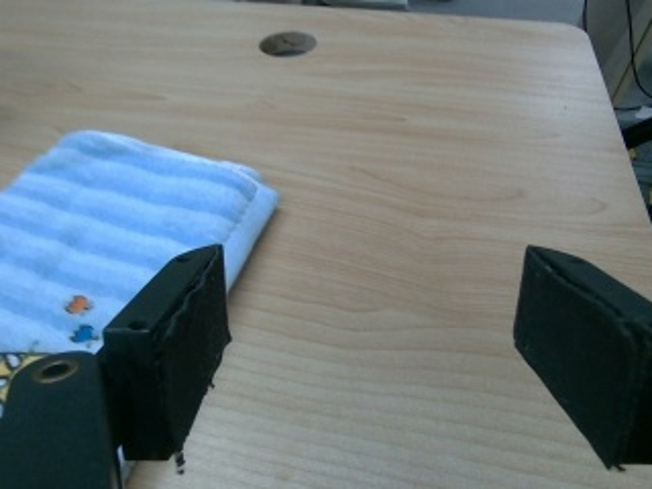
shallower of the towel seen at (x=76, y=257) and the point at (x=547, y=62): The towel seen at (x=76, y=257)
the point at (x=375, y=109) camera depth: 304 millimetres
the point at (x=357, y=233) camera distance: 225 millimetres
measured depth of the point at (x=127, y=420): 68 millimetres
the point at (x=475, y=435) depth (from camera): 157 millimetres
depth of the point at (x=394, y=92): 316 millimetres
